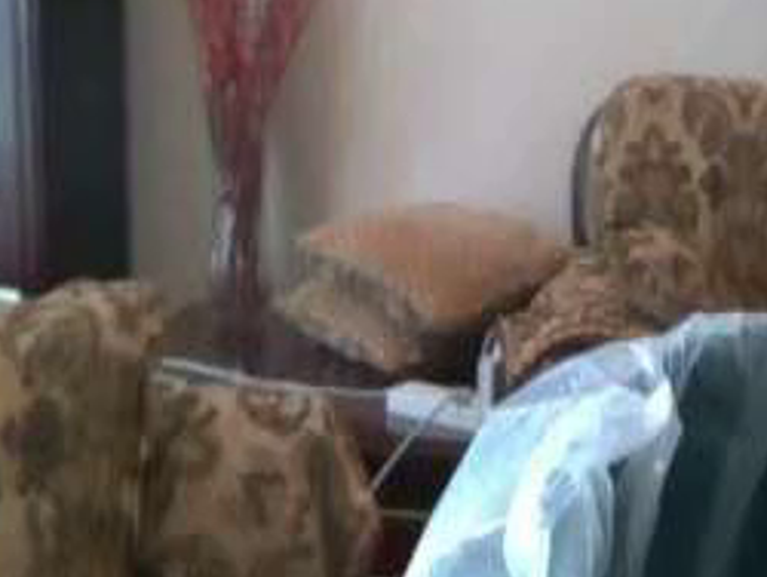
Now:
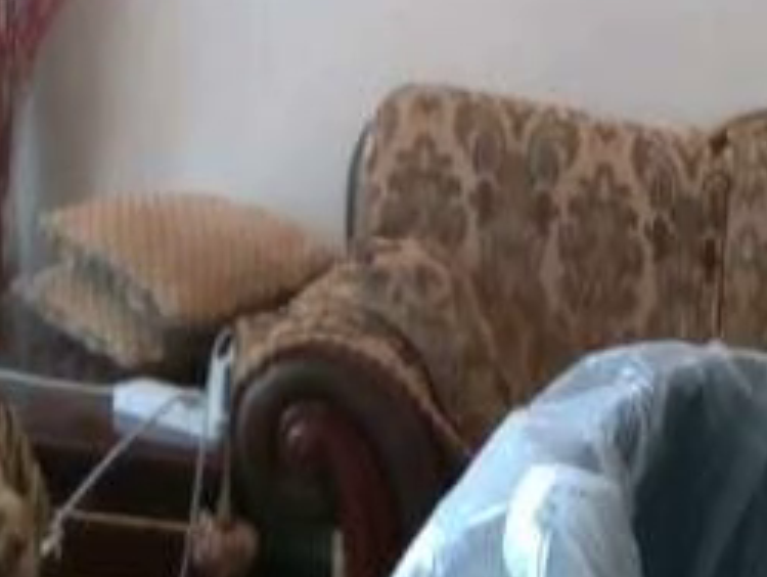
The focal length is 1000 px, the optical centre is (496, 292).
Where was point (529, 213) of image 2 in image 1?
[759, 193]
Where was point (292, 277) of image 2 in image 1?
[534, 275]
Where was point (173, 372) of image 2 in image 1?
[440, 374]
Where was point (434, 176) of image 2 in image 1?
[664, 165]
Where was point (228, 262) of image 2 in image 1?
[476, 265]
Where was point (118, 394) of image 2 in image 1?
[390, 396]
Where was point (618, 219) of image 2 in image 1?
out of view
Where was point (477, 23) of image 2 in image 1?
[691, 9]
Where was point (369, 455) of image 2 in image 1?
hidden
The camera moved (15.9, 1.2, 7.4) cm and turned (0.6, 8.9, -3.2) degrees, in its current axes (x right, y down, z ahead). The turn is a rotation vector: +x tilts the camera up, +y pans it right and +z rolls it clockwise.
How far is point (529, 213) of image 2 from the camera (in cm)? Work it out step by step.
Match in image 1: (759, 193)
Lens distortion: small, but non-square pixels can throw off triangulation
Depth by eye ≈ 204.5 cm
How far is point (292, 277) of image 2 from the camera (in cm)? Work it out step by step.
Match in image 1: (534, 275)
Lens distortion: small
Without the rotation = (534, 275) rotated by (-0.6, -8.9, 3.2) degrees = (379, 283)
Shift in x = 379 − 292 = 87 px
Pixels from centre = 379 − 496 = -117 px
Depth = (focal length × move right − pixels from centre × move ahead) / shift = (1000 × 15.9 − (-117) × 7.4) / 87 = (15900 − (-865.8)) / 87 = 16765.8 / 87 = 192.7 cm
